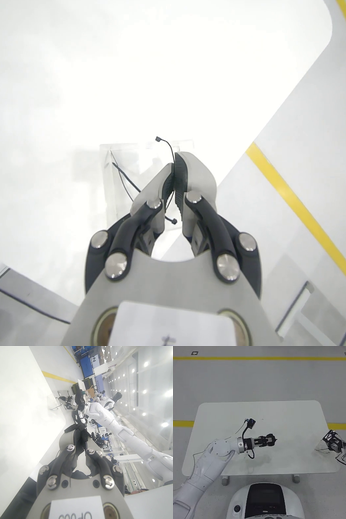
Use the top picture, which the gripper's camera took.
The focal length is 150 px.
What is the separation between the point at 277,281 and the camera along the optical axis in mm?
1126

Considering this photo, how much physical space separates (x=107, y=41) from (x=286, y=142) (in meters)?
1.303

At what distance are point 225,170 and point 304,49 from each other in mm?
267

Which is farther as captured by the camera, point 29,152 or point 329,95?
point 329,95

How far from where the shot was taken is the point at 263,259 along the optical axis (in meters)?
1.086

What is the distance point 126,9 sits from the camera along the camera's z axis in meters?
0.166

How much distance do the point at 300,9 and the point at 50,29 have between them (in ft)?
1.290

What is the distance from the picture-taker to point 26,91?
0.149m

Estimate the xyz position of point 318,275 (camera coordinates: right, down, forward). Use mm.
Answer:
(1152, 807, 1234)

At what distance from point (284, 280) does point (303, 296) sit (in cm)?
22.4

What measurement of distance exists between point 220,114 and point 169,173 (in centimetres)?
15.4

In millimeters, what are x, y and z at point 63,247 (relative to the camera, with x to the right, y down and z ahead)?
(-122, 82, 172)

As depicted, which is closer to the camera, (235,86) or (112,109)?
(112,109)

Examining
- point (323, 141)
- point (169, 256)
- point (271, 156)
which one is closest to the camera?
point (169, 256)

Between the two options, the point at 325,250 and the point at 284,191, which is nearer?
the point at 284,191

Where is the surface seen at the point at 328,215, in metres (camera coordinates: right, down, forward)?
(1.270, 0.340, 1.234)

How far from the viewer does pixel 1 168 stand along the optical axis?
150 millimetres

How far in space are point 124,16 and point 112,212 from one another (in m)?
0.242

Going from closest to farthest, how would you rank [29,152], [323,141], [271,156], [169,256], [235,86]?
1. [29,152]
2. [235,86]
3. [169,256]
4. [271,156]
5. [323,141]

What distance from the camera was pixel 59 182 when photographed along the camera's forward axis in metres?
0.165

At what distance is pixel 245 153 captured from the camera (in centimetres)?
99.5

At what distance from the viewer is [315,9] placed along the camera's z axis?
0.243 m

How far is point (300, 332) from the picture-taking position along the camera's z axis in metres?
1.210
